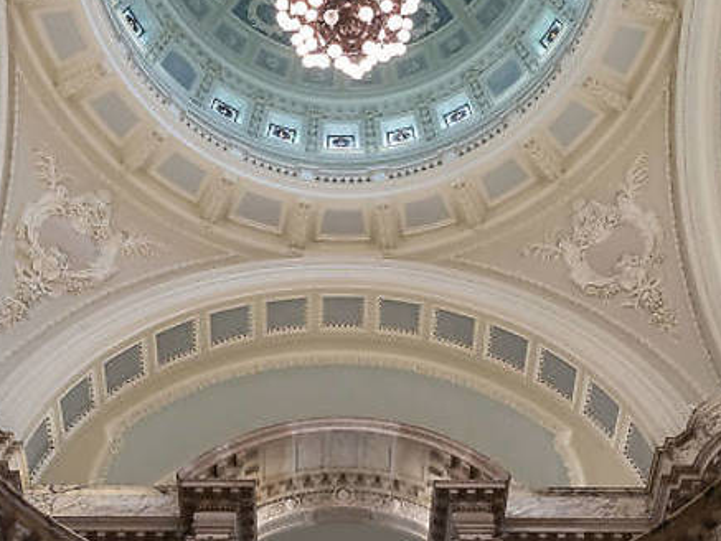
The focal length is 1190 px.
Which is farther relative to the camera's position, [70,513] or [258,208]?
[258,208]

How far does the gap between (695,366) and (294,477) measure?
5.78 meters

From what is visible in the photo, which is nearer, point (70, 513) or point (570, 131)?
point (70, 513)

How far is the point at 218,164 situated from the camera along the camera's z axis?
1820 centimetres

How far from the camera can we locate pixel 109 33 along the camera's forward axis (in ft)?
57.7

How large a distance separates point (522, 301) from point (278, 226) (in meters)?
4.01

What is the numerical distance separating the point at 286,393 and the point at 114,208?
377cm

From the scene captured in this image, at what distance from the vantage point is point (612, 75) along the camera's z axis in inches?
684

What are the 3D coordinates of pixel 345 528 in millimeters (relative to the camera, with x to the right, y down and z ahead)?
(-189, 3287, 15358)

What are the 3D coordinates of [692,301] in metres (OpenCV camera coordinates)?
(4.48, 0.41, 16.11)

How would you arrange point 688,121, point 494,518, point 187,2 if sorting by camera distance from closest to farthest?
1. point 494,518
2. point 688,121
3. point 187,2

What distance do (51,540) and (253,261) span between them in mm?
9786

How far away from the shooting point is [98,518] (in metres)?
11.6

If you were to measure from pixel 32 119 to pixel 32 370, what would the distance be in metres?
3.68

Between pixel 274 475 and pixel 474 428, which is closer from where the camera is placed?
pixel 274 475

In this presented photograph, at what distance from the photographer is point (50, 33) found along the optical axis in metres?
16.9

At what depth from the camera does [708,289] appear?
1590 cm

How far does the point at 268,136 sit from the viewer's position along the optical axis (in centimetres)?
2031

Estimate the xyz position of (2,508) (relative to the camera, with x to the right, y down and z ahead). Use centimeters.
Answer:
(-260, 173, 877)

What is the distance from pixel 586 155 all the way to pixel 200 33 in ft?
24.1

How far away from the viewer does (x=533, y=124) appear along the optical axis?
1796 cm

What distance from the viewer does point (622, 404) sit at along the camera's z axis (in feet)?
51.9

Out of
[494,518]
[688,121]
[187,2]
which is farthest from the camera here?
[187,2]
